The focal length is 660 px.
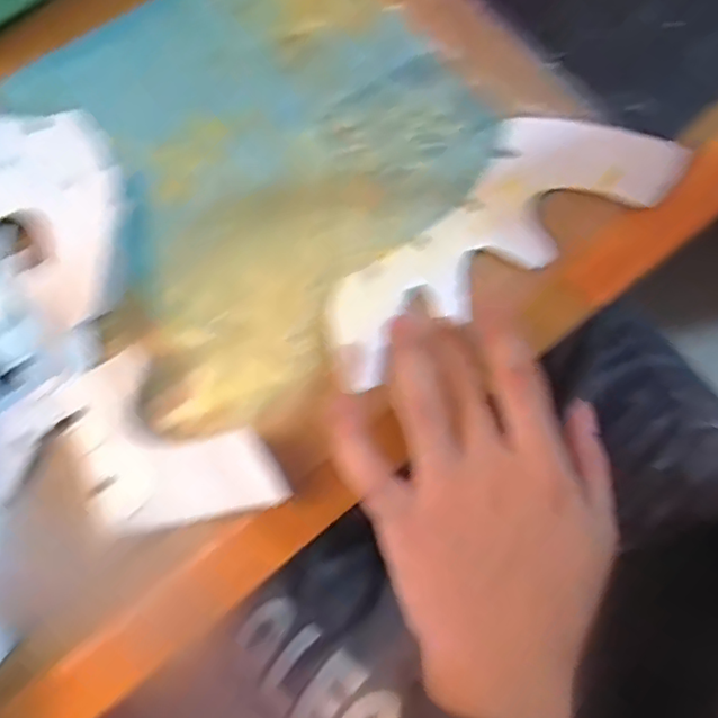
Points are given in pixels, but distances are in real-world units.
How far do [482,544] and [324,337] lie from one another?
0.13 meters

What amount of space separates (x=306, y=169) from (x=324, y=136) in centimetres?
2.4

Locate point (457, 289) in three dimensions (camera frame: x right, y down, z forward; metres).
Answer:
(0.051, -0.036, 0.344)

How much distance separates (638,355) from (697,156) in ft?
0.97

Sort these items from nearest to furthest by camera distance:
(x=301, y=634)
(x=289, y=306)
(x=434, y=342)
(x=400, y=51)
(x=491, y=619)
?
1. (x=491, y=619)
2. (x=434, y=342)
3. (x=289, y=306)
4. (x=400, y=51)
5. (x=301, y=634)

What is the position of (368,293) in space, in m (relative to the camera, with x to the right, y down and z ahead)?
(0.005, -0.034, 0.342)

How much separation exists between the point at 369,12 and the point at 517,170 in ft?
0.43

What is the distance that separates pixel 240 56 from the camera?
378 millimetres

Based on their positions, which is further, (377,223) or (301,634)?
(301,634)

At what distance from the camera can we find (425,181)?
364 millimetres

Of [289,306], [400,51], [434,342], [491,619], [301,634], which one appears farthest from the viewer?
[301,634]

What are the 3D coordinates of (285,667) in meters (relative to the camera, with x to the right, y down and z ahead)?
(-0.057, 0.241, 0.514)

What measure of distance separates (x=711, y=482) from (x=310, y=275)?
0.36 metres

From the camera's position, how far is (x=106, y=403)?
0.33 metres

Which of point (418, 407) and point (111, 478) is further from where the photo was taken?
point (111, 478)

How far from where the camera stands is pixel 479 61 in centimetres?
38.4

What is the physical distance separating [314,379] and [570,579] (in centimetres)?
14.6

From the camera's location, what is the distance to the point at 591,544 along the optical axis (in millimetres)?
271

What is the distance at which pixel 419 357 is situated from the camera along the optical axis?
291 millimetres

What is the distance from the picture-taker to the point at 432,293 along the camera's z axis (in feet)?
1.12

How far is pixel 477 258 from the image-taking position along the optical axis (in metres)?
0.35

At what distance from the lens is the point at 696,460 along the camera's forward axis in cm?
51.8

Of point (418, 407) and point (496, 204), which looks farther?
point (496, 204)
